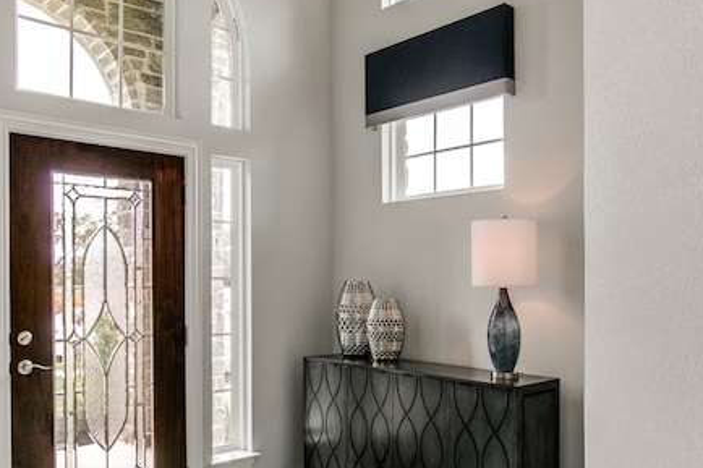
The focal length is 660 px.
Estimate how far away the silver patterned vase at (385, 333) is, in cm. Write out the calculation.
Edge pixels: (385, 297), (385, 362)
Physical span ≈ 34.6 cm
Apparent span = 362 - 297 = 65 px
Depth = focal length · physical span / apparent span = 660 · 34.6 / 65 = 351.3 cm
